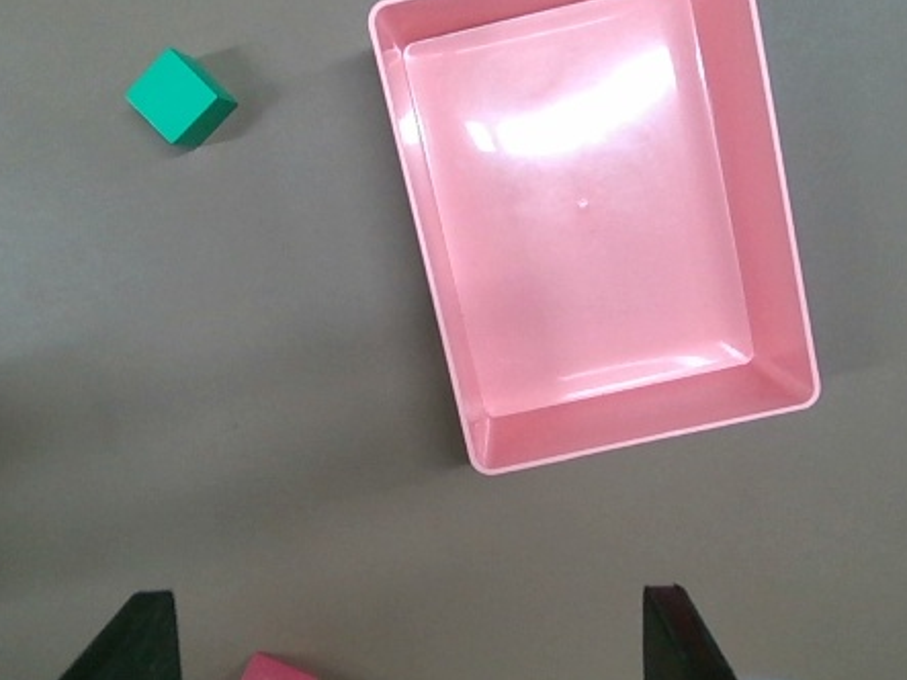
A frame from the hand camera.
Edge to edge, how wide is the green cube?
Roughly 2.4 inches.
